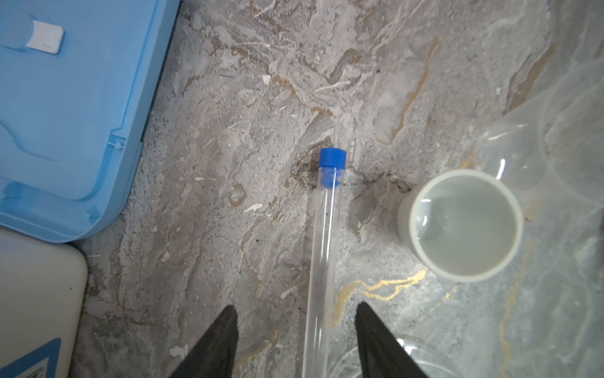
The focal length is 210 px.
Where along the depth axis is the blue cap located at x=333, y=158, counting from the camera? Answer: 11.9 centimeters
Work out how far the tiny cup located at x=464, y=225 is from the camera's viewpoint. Answer: 11.0 centimeters
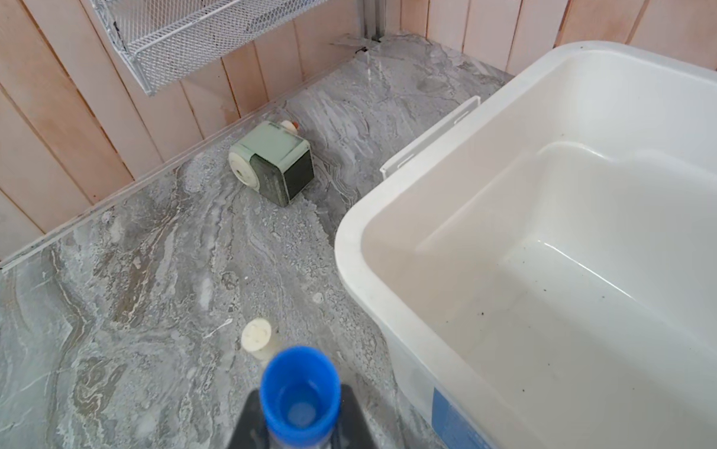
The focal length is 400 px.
Where along the depth axis is the blue-capped tube located at x=300, y=403, counting from the camera? Answer: 8.5 centimeters
Work out how far the bin located at x=371, y=228 is from the camera's viewpoint. Answer: 20.8 centimeters
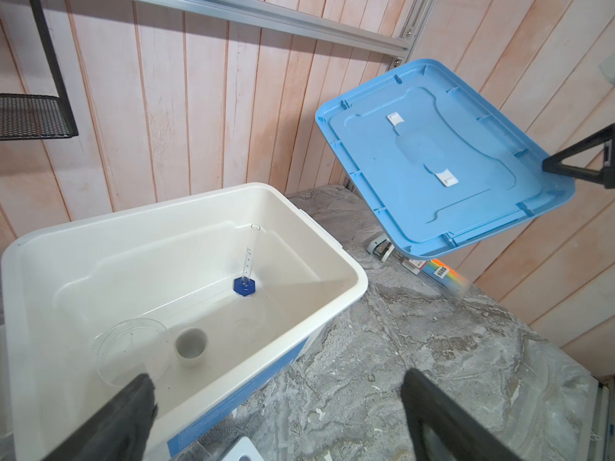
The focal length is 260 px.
Where along the depth axis is the surface at x=396, y=309, counting from the camera? Answer: 54.4 centimeters
Work out how far the bin located at x=163, y=236 is from the camera's viewpoint. Answer: 33.5 centimeters
